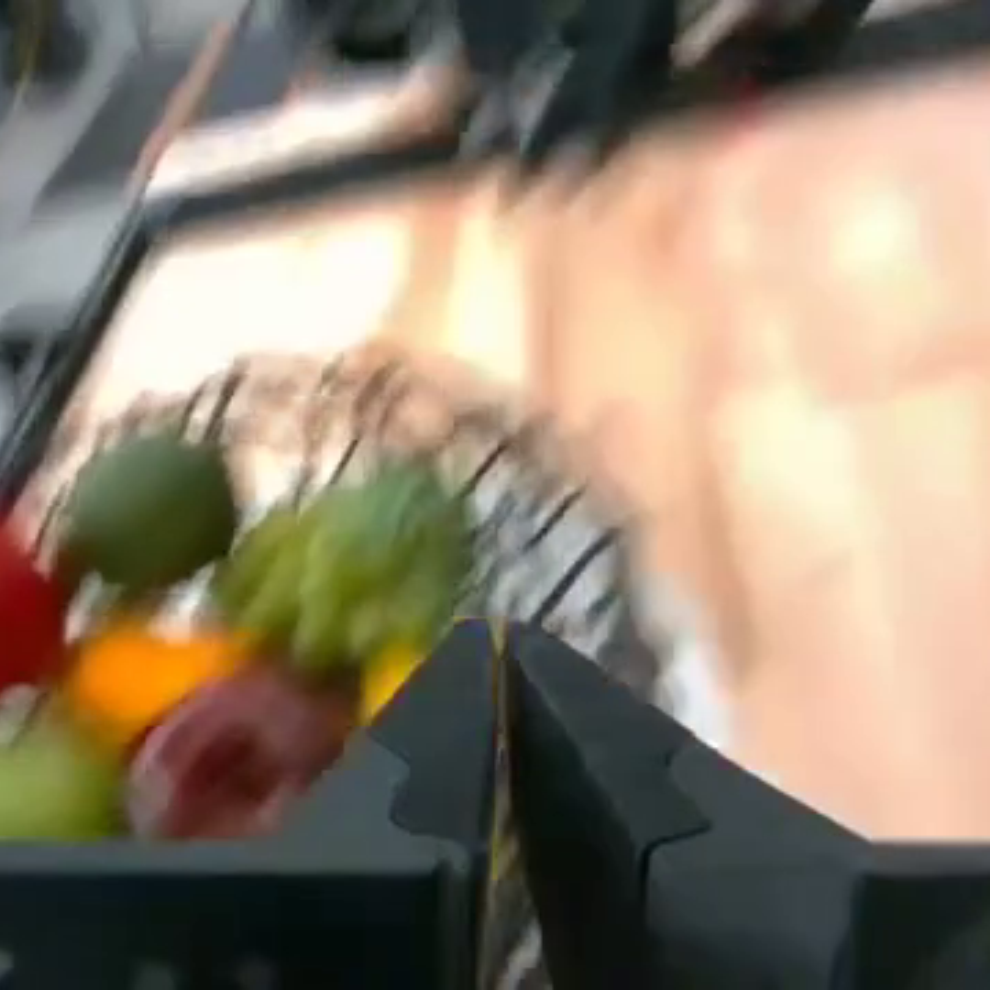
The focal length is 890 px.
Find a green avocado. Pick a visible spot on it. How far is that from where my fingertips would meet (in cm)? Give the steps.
Where the fingertips would meet: at (500, 659), depth: about 11.0 cm
Green avocado: at (149, 512), depth: about 32.3 cm
Forward = object depth - fingertip depth = 32.3 - 11.0 = 21.3 cm
Right of the fingertips: about -10.7 cm
Down from the fingertips: about -1.6 cm
Straight-line distance = sqrt(forward^2 + right^2 + down^2) = sqrt(21.3^2 + (-10.7)^2 + (-1.6)^2) = 23.9 cm
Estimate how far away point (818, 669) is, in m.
0.311
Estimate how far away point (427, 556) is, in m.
0.299
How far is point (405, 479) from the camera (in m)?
0.303
